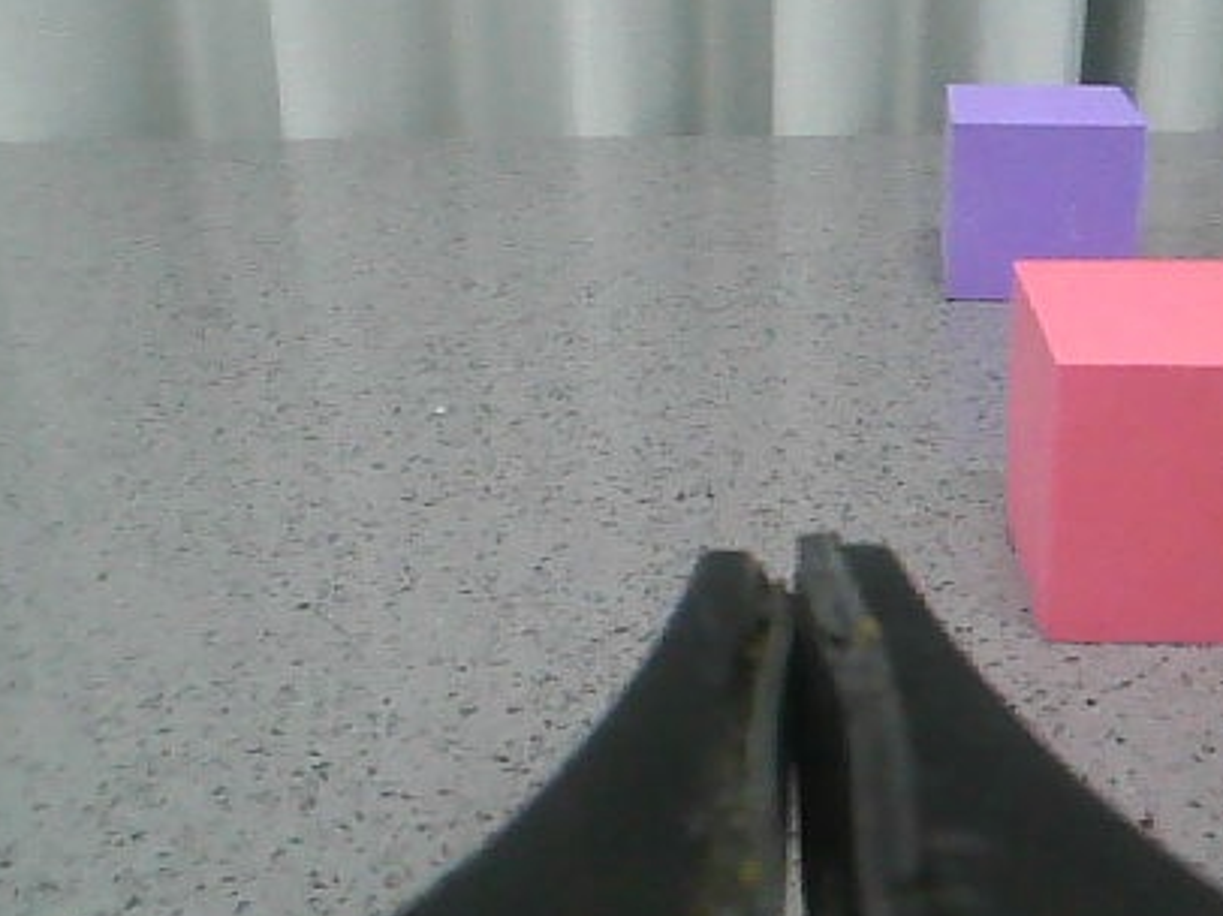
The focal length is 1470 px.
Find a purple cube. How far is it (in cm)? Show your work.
Location: (1043, 158)
Endpoints: (947, 191), (1140, 191)
Size in pixels = 1140 - 947 = 193 px
True size ≈ 6.1 cm
Distance = focal length · true size / size in pixels = 1470 · 6.1 / 193 = 46.5 cm
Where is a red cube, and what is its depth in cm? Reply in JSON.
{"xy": [1191, 399], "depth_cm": 27.7}
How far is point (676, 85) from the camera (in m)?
0.717
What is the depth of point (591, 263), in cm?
52.3
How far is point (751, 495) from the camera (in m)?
0.356
